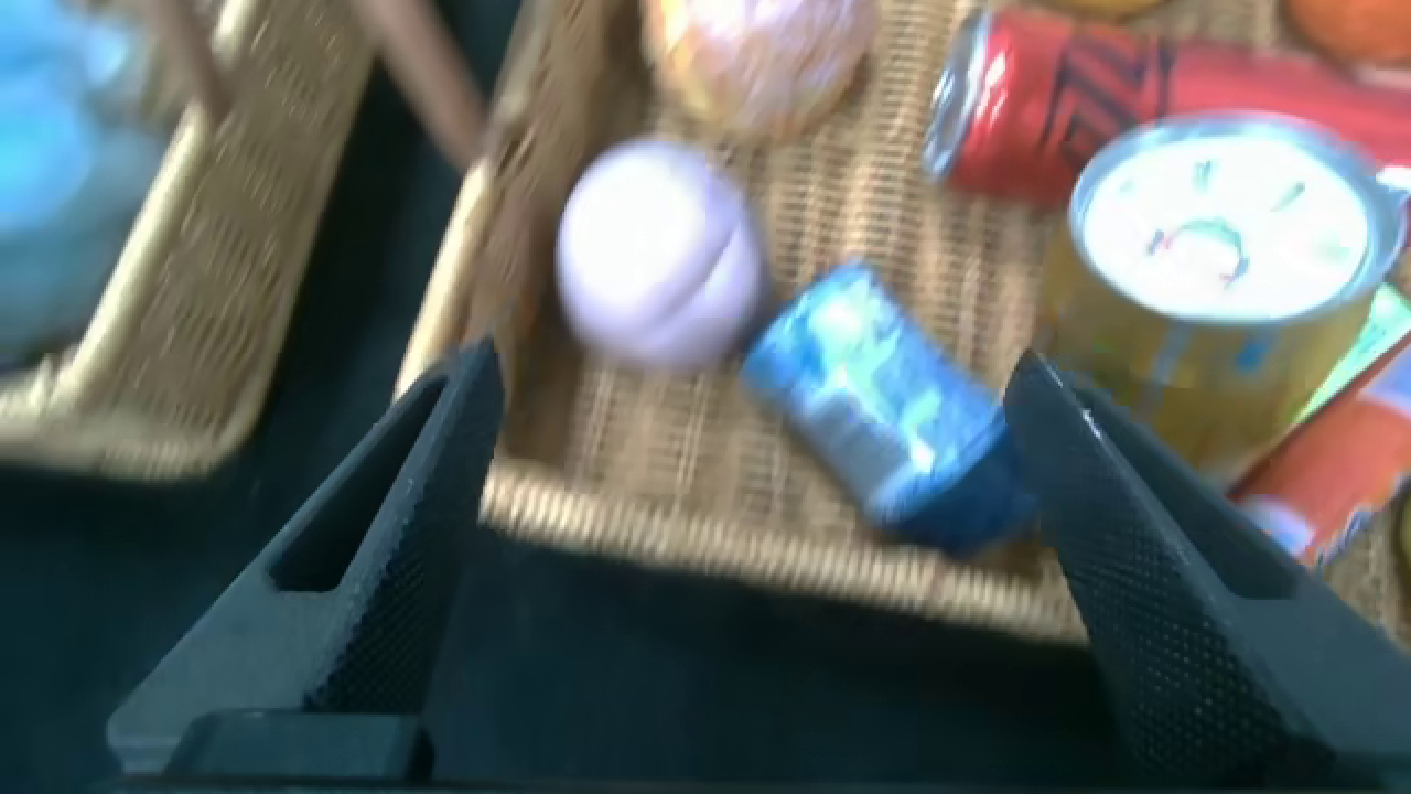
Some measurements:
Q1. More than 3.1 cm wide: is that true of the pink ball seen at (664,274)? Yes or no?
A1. yes

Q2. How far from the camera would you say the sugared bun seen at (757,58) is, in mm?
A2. The depth is 220 mm.

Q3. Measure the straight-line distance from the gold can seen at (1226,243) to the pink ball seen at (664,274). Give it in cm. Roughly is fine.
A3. Just about 13 cm.

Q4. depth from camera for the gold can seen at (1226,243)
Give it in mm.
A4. About 150 mm.

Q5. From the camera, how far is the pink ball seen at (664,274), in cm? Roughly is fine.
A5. Its depth is about 20 cm.

